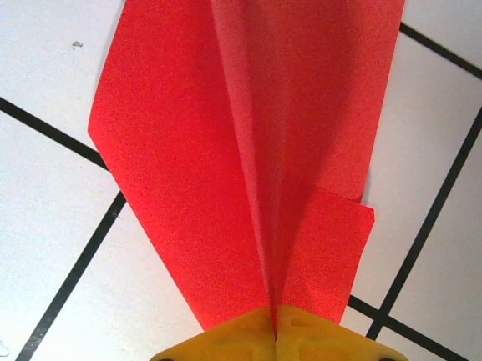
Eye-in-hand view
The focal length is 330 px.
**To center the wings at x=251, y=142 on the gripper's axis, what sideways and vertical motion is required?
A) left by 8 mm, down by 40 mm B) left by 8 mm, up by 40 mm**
B

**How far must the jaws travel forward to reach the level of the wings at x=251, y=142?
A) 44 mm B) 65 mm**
A

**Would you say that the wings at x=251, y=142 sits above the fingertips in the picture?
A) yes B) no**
A

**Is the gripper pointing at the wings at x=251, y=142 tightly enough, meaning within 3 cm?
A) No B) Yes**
A

